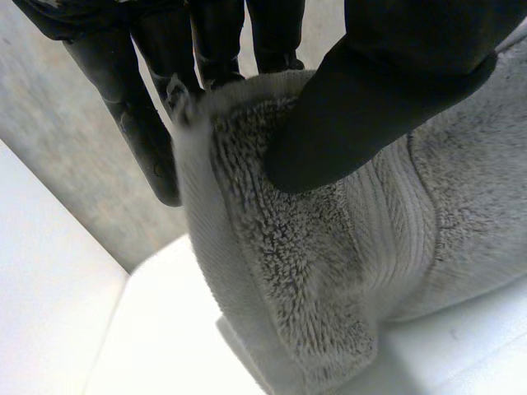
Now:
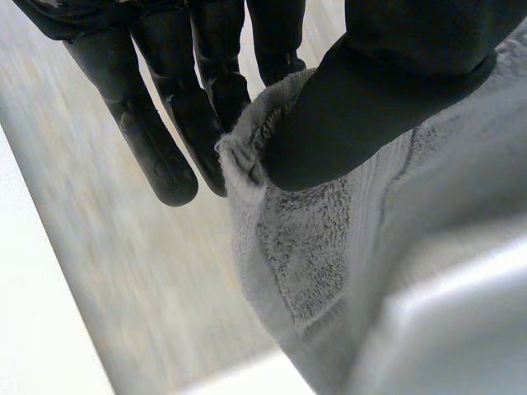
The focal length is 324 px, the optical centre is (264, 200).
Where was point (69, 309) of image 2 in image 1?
[48, 199]
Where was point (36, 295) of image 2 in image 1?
[13, 190]
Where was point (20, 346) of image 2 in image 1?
[16, 227]
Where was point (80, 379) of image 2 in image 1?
[76, 247]
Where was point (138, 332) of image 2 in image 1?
[114, 207]
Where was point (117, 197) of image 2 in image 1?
[54, 93]
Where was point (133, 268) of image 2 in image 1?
[93, 156]
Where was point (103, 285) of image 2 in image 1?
[70, 175]
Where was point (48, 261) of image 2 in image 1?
[11, 162]
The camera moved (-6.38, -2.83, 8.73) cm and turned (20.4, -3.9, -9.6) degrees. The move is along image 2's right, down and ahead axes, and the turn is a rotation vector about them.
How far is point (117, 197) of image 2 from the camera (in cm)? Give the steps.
Same point in image 1: (54, 93)
Lens distortion: small
With the camera's turn undone = (54, 93) rotated by (-20.4, 3.9, 9.6) degrees = (105, 185)
Parallax in x = 105 − 117 = -12 px
Pixels from centre = 105 − 264 = -159 px
Depth = (focal length × move right − pixels from centre × move ahead) / parallax = (324 × (-6.38) − (-159) × 8.73) / (-12) = (-2067.12 − (-1388.07)) / (-12) = -679.05 / (-12) = 56.6 cm
